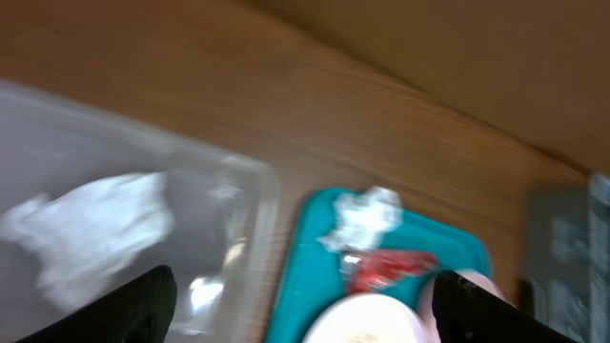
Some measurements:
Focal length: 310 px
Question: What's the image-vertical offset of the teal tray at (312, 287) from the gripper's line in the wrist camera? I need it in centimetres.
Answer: 22 cm down

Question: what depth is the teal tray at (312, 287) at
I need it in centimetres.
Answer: 37 cm

